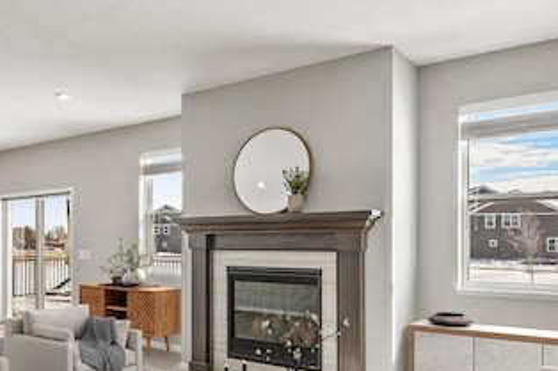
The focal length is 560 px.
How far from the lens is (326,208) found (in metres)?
4.82

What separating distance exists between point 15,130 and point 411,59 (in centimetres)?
480

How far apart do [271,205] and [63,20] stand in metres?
2.32

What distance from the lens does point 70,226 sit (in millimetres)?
7432

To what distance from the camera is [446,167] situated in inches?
197

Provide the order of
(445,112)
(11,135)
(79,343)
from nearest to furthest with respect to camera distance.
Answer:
(79,343)
(445,112)
(11,135)

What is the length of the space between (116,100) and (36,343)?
2.74 metres

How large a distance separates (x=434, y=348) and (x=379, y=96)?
1.97 m

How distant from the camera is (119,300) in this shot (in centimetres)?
619

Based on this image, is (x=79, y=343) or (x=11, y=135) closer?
(x=79, y=343)

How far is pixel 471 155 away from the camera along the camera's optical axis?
4.98m

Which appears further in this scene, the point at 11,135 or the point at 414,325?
the point at 11,135

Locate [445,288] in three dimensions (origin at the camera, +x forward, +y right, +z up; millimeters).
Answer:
(4904, 1328, -869)

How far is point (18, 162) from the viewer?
8056 mm

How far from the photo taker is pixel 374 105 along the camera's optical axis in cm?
467

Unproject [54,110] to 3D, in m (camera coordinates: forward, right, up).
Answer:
(5.97, -2.48, 0.84)

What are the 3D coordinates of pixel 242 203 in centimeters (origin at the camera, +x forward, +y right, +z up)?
(518, -35, -17)

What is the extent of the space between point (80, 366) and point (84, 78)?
256 centimetres

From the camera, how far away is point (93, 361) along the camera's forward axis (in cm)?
395

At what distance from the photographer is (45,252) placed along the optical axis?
782cm

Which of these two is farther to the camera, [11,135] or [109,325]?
[11,135]

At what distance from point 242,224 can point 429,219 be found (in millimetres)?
1547

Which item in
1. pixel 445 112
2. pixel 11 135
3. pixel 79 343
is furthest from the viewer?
pixel 11 135
